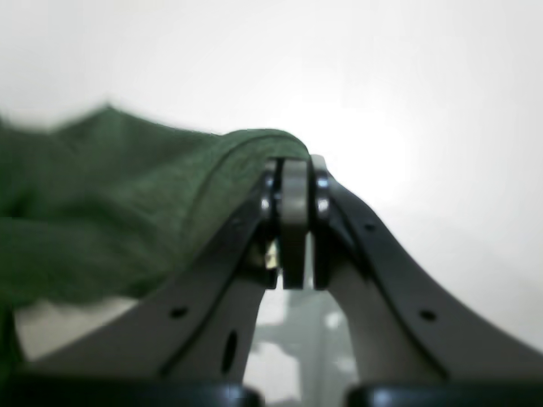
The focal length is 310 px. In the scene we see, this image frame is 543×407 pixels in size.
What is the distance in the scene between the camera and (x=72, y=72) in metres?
0.30

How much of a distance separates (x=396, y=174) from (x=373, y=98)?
65 millimetres

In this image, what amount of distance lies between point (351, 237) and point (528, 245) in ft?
0.72

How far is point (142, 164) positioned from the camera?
0.26 meters

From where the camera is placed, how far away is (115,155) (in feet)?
0.85

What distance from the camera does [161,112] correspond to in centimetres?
28.0

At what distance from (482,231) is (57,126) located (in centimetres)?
37.3

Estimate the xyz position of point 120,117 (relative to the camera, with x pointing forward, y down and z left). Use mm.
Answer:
(276, -72, 126)

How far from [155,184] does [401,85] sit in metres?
0.21

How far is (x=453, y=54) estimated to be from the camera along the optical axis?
0.757 feet

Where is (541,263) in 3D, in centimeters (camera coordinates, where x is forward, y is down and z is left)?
(21.3, 4.5, -20.3)

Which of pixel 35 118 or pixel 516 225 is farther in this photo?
pixel 35 118

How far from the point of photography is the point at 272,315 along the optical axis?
0.825 ft

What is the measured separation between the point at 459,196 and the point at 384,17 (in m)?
0.16

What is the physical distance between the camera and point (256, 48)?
266 mm

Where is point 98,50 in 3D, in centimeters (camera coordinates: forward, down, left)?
(29.7, -13.9, 15.6)

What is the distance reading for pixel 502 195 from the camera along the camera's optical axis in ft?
0.72

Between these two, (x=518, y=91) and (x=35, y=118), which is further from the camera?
(x=35, y=118)

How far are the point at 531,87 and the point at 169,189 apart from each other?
0.29 m

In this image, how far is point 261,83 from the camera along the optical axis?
26.4 cm

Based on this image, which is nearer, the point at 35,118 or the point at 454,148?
the point at 454,148
